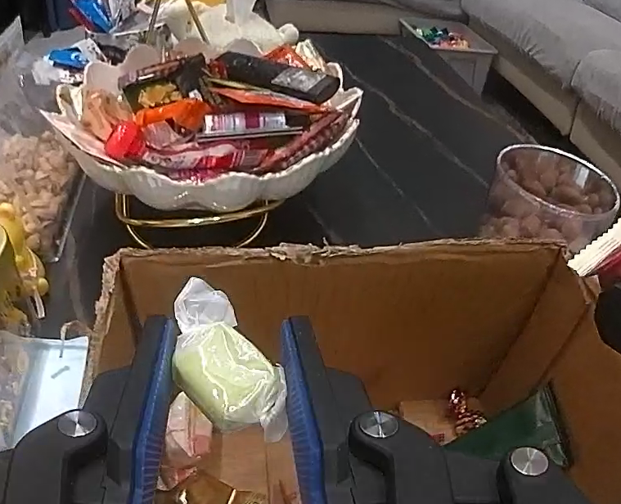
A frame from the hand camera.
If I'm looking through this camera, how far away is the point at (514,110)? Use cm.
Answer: 162.2 centimeters, roughly.
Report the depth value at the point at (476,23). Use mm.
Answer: Depth: 1585 millimeters.
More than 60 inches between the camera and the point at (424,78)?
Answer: nope
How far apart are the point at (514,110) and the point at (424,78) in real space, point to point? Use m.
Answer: Looks like 1.010 meters.
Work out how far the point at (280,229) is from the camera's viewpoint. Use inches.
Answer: It's about 18.6 inches away.
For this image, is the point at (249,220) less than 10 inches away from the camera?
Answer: nope
